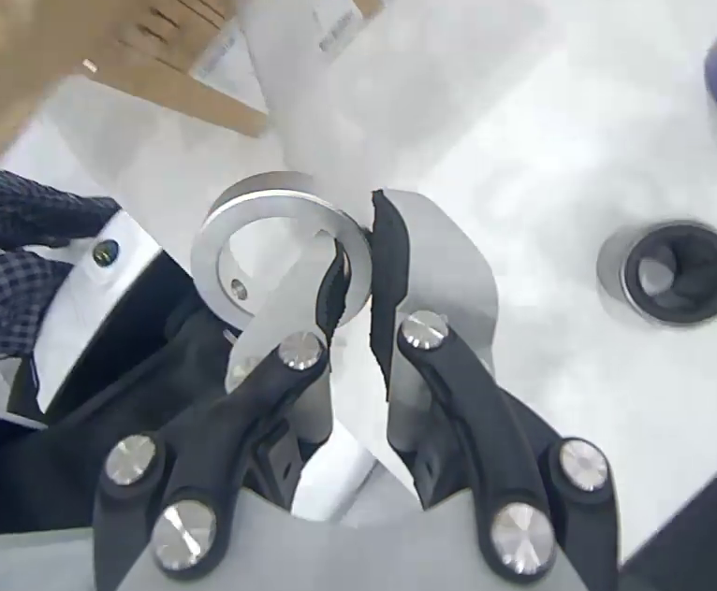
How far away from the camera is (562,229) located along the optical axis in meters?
0.273

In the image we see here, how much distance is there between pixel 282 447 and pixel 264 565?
28mm

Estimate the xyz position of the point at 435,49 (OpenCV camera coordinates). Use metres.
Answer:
(0.051, -0.171, 0.286)

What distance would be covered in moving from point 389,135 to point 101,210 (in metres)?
0.877

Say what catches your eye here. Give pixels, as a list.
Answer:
- metal ring (214, 256)

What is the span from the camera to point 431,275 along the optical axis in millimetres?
96

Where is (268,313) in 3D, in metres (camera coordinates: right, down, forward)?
(-0.021, 0.004, 0.102)

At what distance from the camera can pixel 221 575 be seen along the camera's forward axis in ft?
0.198

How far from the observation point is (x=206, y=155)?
36.0 centimetres

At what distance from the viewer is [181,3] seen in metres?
0.201

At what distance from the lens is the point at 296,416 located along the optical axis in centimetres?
9.0

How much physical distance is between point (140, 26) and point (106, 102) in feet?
0.785

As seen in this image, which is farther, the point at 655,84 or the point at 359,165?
the point at 359,165

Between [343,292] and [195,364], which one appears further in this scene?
[195,364]

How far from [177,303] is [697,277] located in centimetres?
71.4

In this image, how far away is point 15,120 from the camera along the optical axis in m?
0.203

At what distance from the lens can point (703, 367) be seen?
10.04 inches

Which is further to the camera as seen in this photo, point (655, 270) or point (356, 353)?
point (356, 353)
